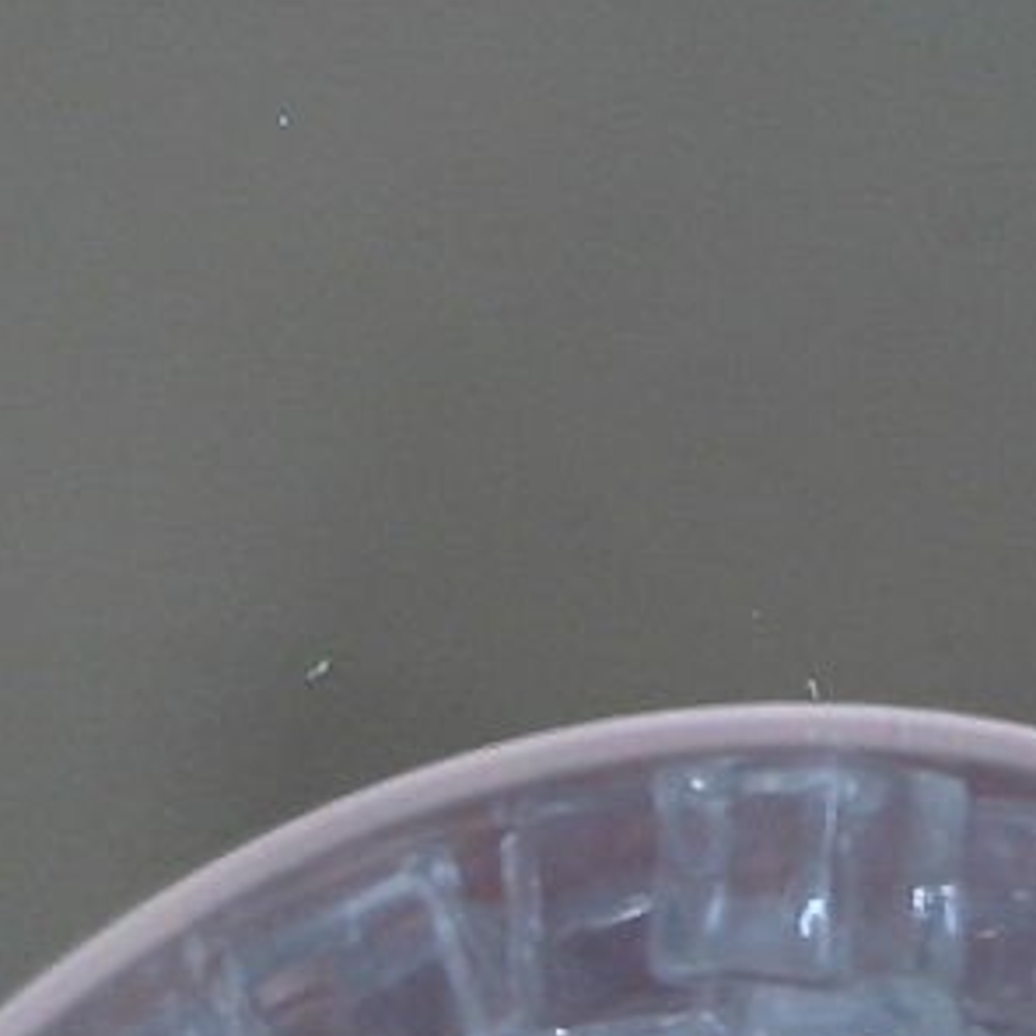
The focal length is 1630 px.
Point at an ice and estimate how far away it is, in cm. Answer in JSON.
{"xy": [806, 873], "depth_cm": 15.7}
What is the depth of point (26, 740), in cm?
22.4
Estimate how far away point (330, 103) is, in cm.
24.0
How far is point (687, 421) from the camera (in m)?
0.235
